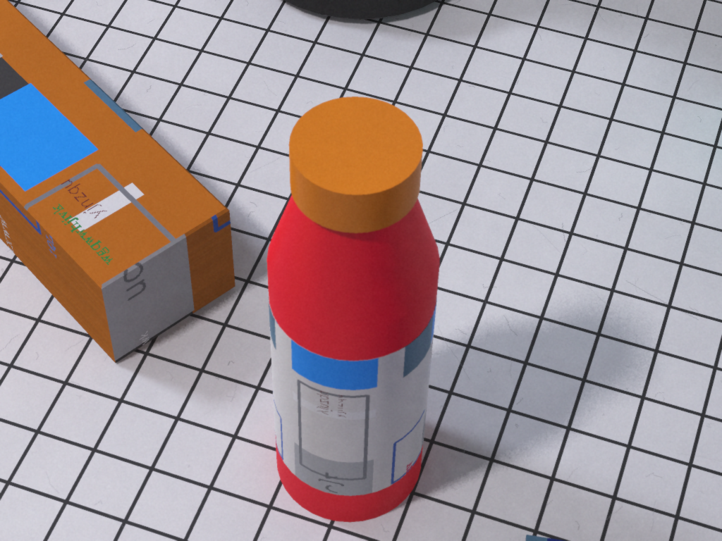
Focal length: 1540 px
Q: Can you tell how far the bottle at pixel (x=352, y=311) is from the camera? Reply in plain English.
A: From where the picture was taken, the bottle at pixel (x=352, y=311) is about 0.360m away.
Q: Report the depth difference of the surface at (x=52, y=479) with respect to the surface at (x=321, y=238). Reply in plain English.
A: Relative to the surface at (x=321, y=238), the surface at (x=52, y=479) is further back by 0.092m.
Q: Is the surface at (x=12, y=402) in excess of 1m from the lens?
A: no
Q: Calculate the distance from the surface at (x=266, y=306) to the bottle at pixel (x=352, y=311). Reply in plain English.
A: In the real scene, the surface at (x=266, y=306) and the bottle at pixel (x=352, y=311) are separated by 0.126m, point to point.
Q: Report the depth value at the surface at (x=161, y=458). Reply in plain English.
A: In this image, the depth of the surface at (x=161, y=458) is roughly 0.448m.
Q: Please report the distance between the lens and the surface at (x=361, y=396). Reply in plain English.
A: In this image, the depth of the surface at (x=361, y=396) is roughly 0.386m.
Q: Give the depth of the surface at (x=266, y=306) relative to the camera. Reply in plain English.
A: In camera coordinates, the surface at (x=266, y=306) has a depth of 0.483m.
